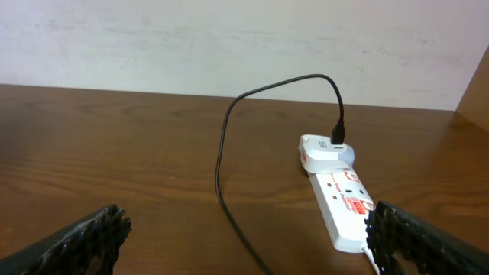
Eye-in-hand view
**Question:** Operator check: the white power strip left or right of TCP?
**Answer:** Right.

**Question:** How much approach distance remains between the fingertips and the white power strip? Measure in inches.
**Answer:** 6.8 in.

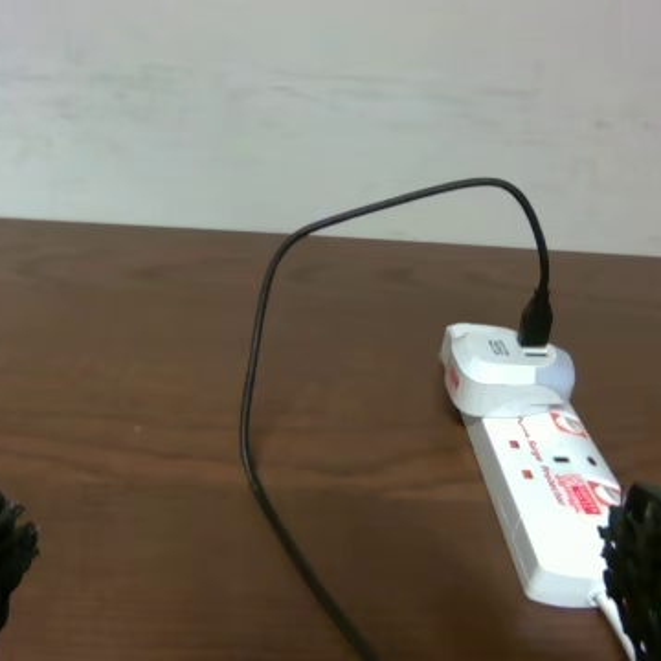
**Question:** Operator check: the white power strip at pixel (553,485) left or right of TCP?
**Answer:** Right.

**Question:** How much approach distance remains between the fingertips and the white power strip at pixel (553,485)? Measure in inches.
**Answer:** 6.6 in.

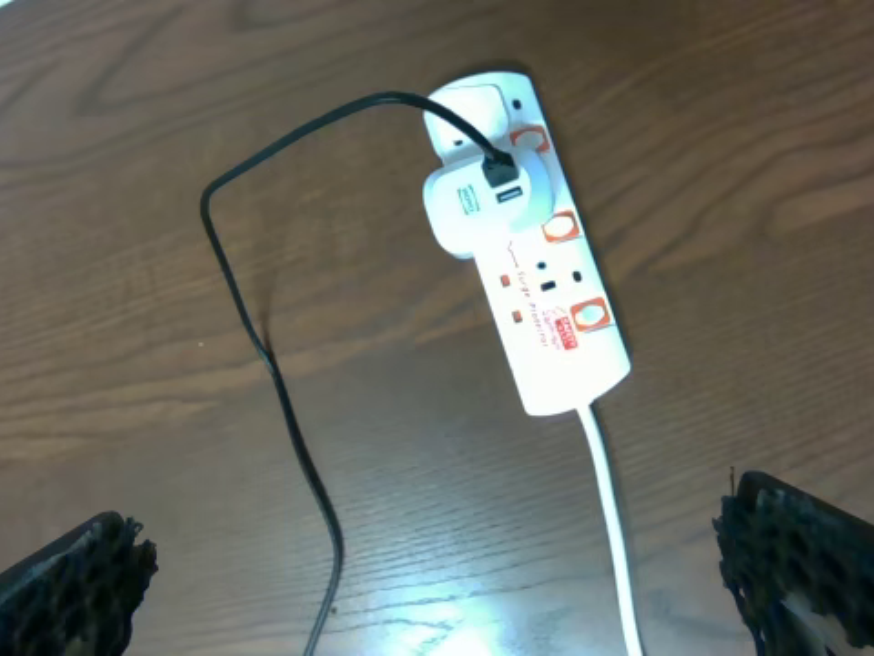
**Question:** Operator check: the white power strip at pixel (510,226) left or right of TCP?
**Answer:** Right.

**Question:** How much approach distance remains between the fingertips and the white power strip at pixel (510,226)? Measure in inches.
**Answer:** 9.4 in.

